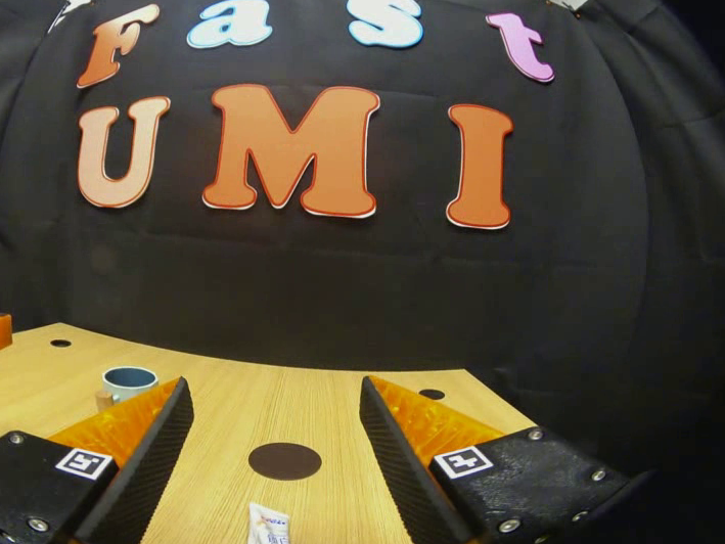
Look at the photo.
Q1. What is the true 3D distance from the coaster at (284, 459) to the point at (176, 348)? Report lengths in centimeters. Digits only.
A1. 45.3

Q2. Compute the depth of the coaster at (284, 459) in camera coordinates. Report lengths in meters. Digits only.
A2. 0.367

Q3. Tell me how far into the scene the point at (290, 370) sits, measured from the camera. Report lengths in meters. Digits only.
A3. 0.682

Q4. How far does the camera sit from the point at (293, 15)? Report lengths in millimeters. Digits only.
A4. 520

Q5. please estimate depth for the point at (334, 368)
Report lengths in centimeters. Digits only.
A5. 69.9

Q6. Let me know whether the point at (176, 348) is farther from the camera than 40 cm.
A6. yes

